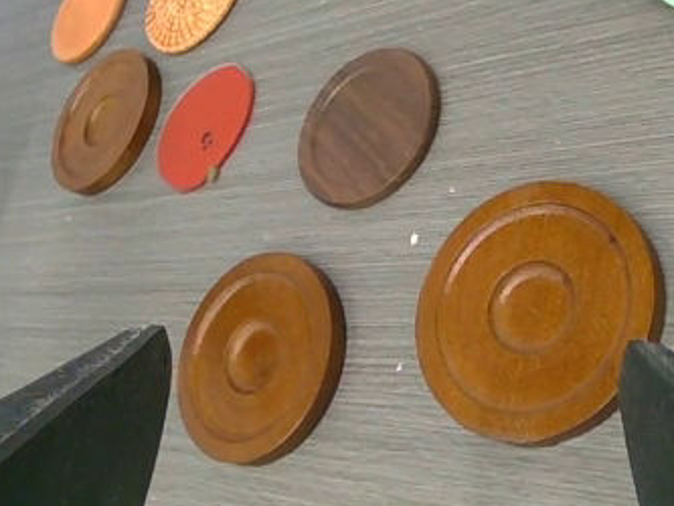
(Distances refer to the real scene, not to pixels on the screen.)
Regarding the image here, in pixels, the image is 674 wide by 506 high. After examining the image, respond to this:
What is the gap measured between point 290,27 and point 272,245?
144mm

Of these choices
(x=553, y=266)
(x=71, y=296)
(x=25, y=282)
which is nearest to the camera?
(x=553, y=266)

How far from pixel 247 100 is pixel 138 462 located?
419mm

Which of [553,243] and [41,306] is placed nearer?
[553,243]

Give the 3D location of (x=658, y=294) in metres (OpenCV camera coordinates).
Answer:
(0.121, 0.016, 0.320)

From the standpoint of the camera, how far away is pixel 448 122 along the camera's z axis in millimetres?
427

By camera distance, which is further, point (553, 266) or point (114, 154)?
point (114, 154)

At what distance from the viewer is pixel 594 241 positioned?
1.120 feet

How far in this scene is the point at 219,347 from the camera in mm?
472

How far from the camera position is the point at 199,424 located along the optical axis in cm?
45.9

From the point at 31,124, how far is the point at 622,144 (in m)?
0.52

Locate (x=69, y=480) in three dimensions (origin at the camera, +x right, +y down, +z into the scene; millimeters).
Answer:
(-33, 28, 110)

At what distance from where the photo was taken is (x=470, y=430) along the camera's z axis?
35.3cm

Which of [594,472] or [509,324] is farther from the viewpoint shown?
[509,324]

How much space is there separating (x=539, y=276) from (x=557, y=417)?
2.38 inches

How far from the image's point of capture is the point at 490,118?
1.346 feet

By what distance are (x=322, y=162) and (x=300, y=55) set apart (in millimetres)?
87

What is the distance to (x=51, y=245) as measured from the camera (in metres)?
0.64

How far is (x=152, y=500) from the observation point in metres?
0.48

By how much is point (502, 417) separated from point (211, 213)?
9.68 inches

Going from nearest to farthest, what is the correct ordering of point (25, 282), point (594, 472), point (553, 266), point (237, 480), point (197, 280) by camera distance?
point (594, 472) → point (553, 266) → point (237, 480) → point (197, 280) → point (25, 282)

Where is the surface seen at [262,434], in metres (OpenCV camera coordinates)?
(-0.035, 0.088, 0.426)

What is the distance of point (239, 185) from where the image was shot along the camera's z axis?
518 millimetres
